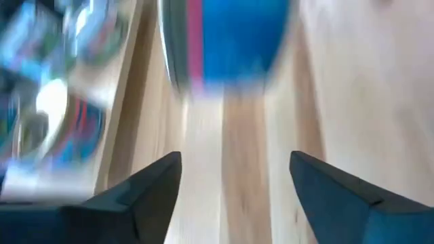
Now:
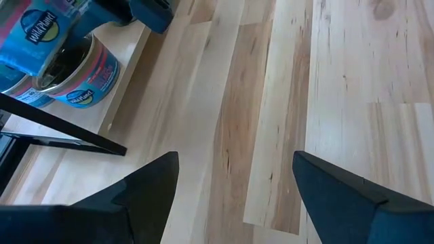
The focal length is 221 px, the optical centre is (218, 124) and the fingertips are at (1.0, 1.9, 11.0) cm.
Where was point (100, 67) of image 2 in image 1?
[81, 122]
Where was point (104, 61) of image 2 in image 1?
[85, 114]
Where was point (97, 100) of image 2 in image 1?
[88, 154]
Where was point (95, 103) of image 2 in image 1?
[86, 157]
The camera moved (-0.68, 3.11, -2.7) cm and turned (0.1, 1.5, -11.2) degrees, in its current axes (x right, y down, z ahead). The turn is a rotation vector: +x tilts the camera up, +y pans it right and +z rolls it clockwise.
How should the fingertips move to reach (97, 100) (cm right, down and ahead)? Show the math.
Same point in image 1: (88, 154)
Lens distortion: small
Corrected for the turn = (88, 154) rotated by (-0.1, -1.5, 11.2) degrees = (77, 128)
Parallax in y = 128 - 100 = 28 px
Pixels from centre = 128 - 124 = 4 px
Depth = (focal length * move down - pixels from centre * move ahead) / parallax = (221 * 3.11 - 4 * (-2.7)) / 28 = (687.31 - (-10.8)) / 28 = 698.11 / 28 = 24.9 cm
Right of the camera = (x - centre x) * depth / focal length = (97 - 218) * 24.9 / 221 = -13.6 cm
Down from the camera = (y - centre y) * depth / focal length = (100 - 124) * 24.9 / 221 = -2.7 cm
Offset = (right, down, depth) - fingertips = (-13.6, -2.7, 24.9) - (1.0, 1.9, 11.0) = (-14.6, -4.6, 13.9) cm
Is that point where the fingertips would close? no
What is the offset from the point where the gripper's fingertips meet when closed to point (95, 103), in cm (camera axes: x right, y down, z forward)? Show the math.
Same point in image 1: (86, 157)
Lens distortion: small
Corrected for the turn = (86, 157) rotated by (-0.1, -1.5, 11.2) degrees = (74, 131)
Parallax in y = 131 - 103 = 28 px
Pixels from centre = 131 - 124 = 7 px
Depth = (focal length * move down - pixels from centre * move ahead) / parallax = (221 * 3.11 - 7 * (-2.7)) / 28 = (687.31 - (-18.9)) / 28 = 706.21 / 28 = 25.2 cm
Right of the camera ~ -14.2 cm
Down from the camera ~ -2.4 cm
Offset = (right, down, depth) - fingertips = (-14.2, -2.4, 25.2) - (1.0, 1.9, 11.0) = (-15.2, -4.3, 14.2) cm
Is that point where the fingertips would close? no
